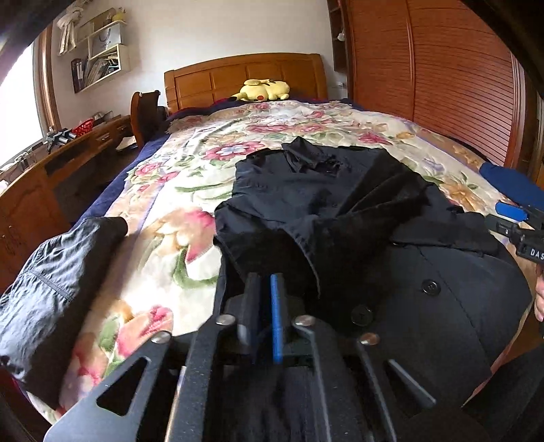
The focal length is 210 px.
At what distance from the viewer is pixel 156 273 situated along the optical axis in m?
0.26

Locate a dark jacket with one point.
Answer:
(51, 289)

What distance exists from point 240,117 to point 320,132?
2.087 ft

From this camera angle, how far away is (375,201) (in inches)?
11.23

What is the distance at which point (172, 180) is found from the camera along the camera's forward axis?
1.667 ft

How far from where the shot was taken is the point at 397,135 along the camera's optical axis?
0.66 metres

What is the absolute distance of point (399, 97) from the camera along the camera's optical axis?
34.98 inches

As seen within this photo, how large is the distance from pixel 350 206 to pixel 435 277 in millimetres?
158

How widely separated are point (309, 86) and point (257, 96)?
1.785 feet

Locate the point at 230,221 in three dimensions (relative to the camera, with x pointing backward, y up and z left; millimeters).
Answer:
(-322, 11, 56)

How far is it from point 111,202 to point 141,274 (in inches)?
13.93

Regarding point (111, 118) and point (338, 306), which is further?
point (111, 118)

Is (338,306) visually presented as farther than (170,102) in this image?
No

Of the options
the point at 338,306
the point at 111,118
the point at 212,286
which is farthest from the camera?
the point at 111,118

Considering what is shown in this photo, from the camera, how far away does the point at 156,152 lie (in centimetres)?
79.9

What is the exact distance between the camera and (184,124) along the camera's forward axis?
118.4cm

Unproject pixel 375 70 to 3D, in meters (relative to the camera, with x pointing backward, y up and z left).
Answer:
(-0.976, 1.068, -0.740)

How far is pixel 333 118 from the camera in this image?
0.96 m
